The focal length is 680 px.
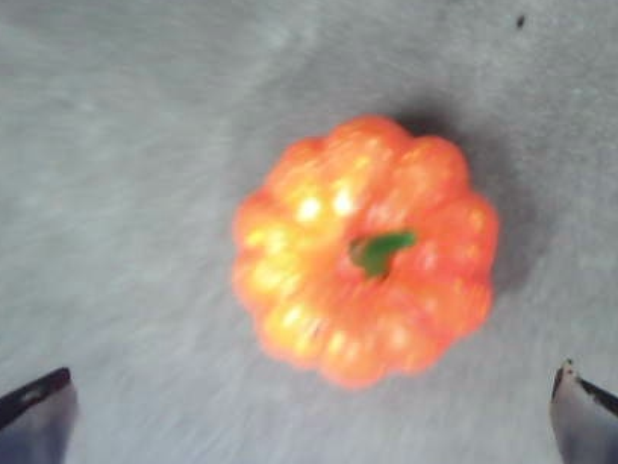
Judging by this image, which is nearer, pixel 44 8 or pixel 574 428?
pixel 574 428

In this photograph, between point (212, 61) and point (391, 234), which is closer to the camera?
point (391, 234)

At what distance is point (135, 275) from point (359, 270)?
0.361 feet

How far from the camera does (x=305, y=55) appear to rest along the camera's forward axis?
0.855ft

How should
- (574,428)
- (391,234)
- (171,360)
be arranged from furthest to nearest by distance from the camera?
(171,360) → (391,234) → (574,428)

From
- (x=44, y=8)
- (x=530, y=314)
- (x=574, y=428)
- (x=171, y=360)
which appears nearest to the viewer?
(x=574, y=428)

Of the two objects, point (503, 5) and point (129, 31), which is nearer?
point (503, 5)

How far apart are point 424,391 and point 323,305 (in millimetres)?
66

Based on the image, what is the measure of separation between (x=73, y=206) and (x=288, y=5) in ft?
0.38

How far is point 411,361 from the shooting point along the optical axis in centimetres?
20.2

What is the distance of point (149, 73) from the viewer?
10.81 inches

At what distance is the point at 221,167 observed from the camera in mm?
265

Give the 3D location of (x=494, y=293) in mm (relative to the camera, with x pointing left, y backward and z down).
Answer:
(-65, -239, 22)

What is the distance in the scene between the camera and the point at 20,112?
0.939ft

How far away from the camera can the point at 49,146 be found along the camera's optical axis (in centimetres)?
28.2

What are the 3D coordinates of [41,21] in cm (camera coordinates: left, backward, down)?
(11.0, -28.7, -8.6)

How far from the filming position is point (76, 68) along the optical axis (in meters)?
0.28

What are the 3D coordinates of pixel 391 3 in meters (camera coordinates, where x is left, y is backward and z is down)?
(-0.030, -0.255, -0.084)

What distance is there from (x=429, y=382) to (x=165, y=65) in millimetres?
159

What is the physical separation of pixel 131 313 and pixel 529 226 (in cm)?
15.4

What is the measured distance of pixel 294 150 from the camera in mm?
212

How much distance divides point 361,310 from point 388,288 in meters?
0.01

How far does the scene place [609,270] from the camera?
231mm
